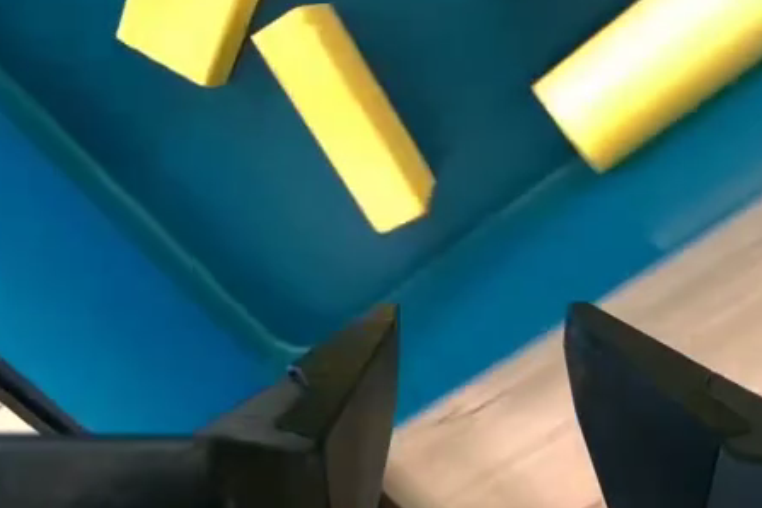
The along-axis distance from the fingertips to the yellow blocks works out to 2 inches.
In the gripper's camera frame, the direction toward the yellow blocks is up.
